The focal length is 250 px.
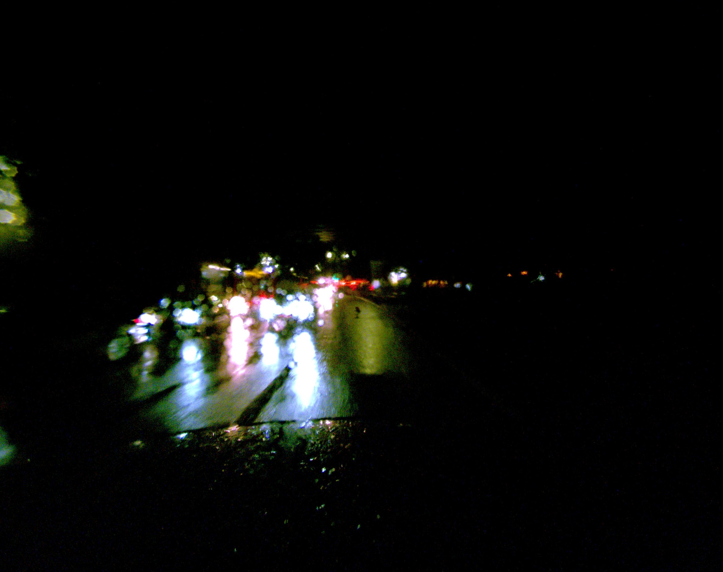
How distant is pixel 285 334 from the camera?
398 inches

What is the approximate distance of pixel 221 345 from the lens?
26.2 ft

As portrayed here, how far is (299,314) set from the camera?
34.7 feet

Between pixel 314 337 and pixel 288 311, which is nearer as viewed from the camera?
pixel 314 337

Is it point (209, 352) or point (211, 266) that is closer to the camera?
point (209, 352)

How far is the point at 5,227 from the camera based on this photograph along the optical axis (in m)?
8.40

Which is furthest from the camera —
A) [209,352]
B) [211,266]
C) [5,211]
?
[211,266]

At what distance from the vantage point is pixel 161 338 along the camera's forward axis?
8.63 meters

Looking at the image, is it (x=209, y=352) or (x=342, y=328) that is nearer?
(x=209, y=352)

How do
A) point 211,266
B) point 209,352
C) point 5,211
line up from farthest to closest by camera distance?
point 211,266 > point 5,211 > point 209,352

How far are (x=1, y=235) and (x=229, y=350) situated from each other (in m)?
8.76

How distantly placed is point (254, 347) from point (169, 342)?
11.4 ft

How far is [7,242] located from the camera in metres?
8.43

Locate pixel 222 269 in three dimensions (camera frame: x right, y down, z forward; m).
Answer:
(-11.72, -1.59, 21.21)

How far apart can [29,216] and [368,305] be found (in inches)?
736

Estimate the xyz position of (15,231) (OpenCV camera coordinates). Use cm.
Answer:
(-1179, -196, 863)

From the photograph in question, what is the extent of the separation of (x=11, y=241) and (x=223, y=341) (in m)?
7.81

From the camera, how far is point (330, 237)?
57.0 ft

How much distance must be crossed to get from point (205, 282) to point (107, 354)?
48.1 feet

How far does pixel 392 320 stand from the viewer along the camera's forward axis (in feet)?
39.6

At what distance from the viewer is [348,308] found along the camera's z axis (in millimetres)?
19082

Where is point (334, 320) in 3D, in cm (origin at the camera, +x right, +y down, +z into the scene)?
(-146, 161, 1288)

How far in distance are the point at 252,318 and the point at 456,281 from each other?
59.2 metres
